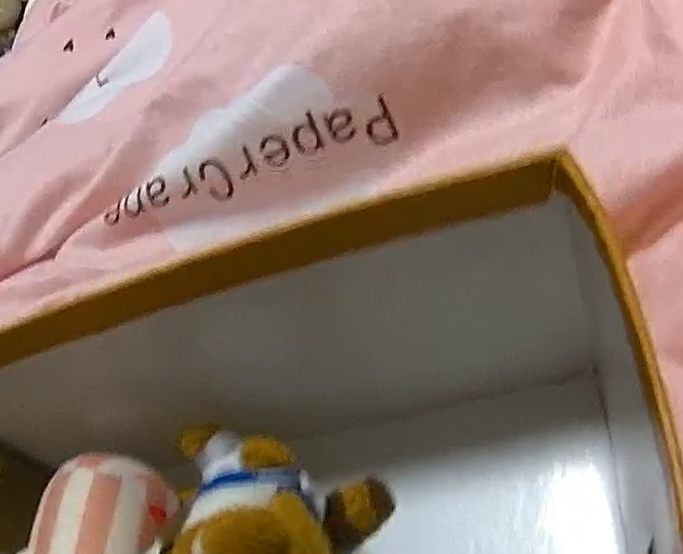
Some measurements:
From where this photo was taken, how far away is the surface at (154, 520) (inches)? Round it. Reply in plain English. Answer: The distance from the camera to the surface at (154, 520) is 9 inches.
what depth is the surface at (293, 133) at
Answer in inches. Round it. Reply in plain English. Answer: The surface at (293, 133) is at a depth of 14 inches.
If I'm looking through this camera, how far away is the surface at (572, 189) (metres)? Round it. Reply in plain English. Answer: The surface at (572, 189) lies at roughly 0.17 metres from the camera.
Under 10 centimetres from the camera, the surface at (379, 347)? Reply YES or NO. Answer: NO
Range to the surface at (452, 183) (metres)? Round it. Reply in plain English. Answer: The surface at (452, 183) lies at roughly 0.18 metres from the camera.
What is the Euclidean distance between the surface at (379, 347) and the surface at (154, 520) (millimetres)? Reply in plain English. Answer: Measured in 3D, the distance from the surface at (379, 347) to the surface at (154, 520) is 98 millimetres.
